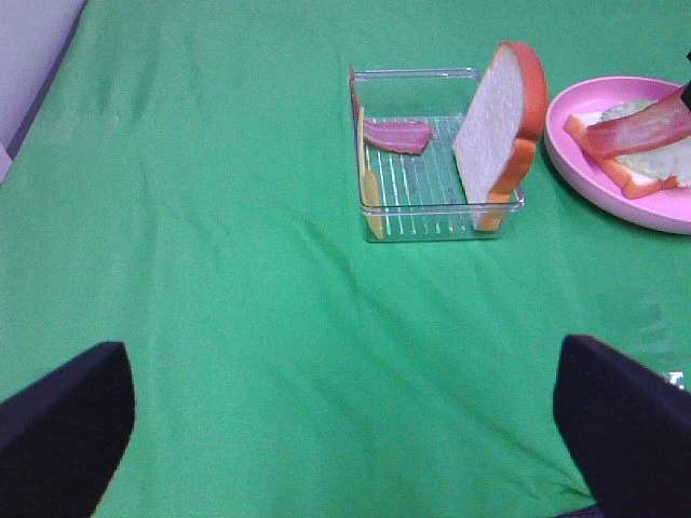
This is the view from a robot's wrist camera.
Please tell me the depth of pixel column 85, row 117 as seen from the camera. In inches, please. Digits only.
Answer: 22.2
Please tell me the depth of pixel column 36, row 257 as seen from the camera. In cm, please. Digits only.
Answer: 44.7
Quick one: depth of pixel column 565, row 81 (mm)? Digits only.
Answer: 619
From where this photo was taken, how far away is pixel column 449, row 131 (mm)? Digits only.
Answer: 559
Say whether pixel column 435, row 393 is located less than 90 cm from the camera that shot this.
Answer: yep
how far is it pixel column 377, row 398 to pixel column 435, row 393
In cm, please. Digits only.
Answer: 4.1
